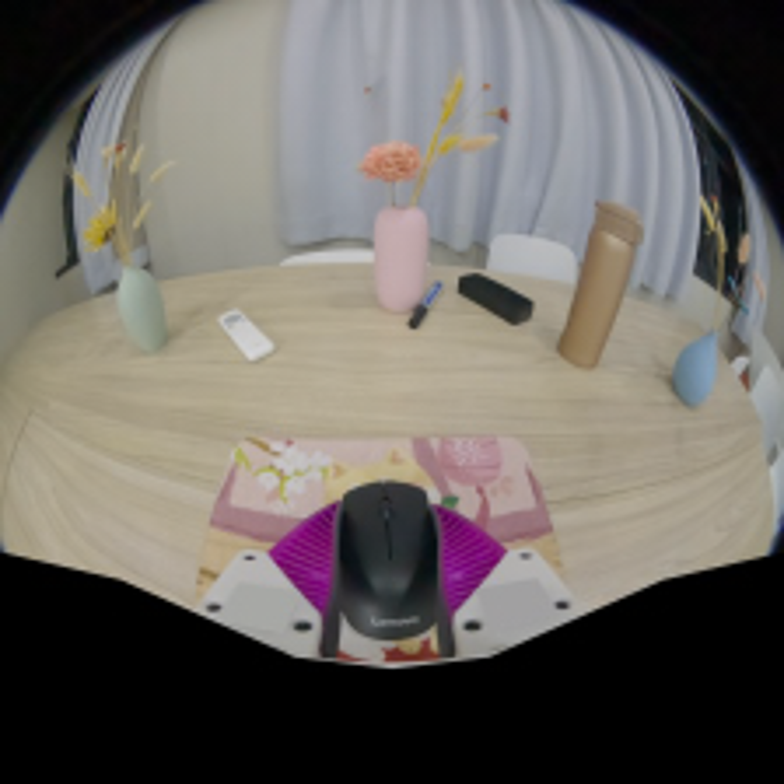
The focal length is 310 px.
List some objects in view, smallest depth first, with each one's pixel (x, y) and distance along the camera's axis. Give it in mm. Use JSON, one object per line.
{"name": "pink floral mouse pad", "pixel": [271, 484], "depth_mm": 219}
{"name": "brown bottle", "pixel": [614, 239], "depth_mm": 234}
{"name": "pink flower", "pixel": [397, 159], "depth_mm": 253}
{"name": "pink vase", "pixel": [400, 232], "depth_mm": 335}
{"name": "white remote control", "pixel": [253, 344], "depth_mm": 346}
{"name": "black case", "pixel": [491, 295], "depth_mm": 424}
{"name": "white chair", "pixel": [537, 257], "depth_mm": 857}

